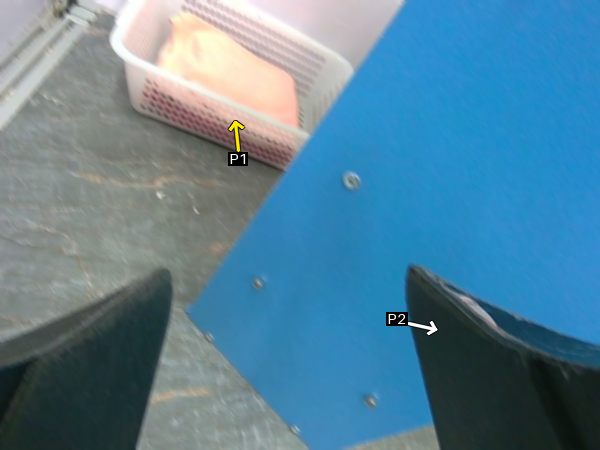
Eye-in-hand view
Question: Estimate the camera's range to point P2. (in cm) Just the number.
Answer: 11.8

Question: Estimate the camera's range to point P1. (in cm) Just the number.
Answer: 54.3

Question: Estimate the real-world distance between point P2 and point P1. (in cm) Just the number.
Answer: 47.4

